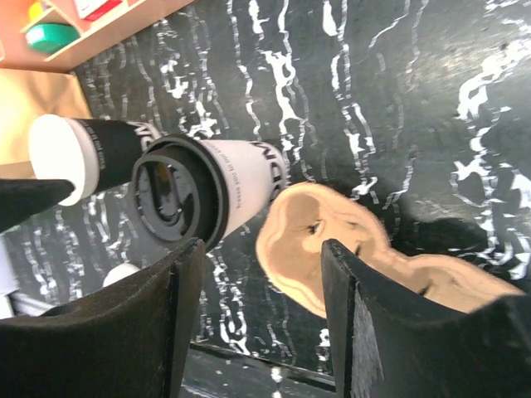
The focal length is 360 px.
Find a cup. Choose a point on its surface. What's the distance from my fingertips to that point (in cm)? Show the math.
Where the fingertips would meet: at (260, 245), depth ≈ 14.9 cm
Cup: at (86, 151), depth ≈ 32.9 cm
Forward = object depth − fingertip depth = 32.9 − 14.9 = 18.0 cm
Right of the fingertips ≈ -16.9 cm
Down from the fingertips ≈ -6.5 cm
Total distance = √(forward² + right² + down²) = √(18.0² + (-16.9)² + (-6.5)²) = 25.5 cm
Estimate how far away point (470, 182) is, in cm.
26.5
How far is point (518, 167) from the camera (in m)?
0.25
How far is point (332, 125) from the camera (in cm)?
31.0
